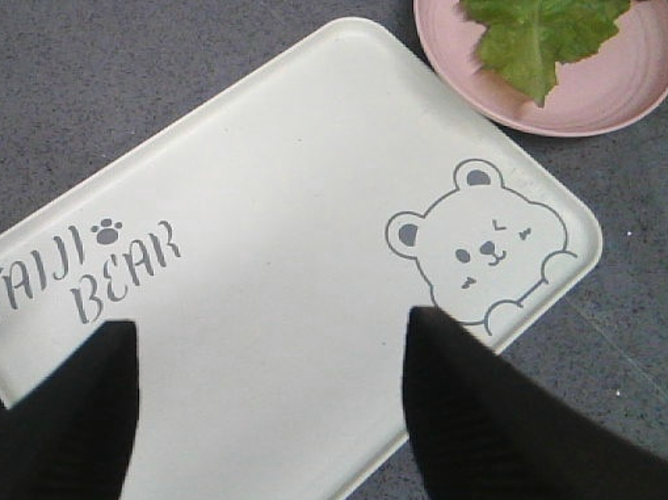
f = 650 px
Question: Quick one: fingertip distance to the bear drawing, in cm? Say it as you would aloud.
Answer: thirty-six centimetres

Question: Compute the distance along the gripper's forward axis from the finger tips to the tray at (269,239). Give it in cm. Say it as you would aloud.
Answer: thirty centimetres

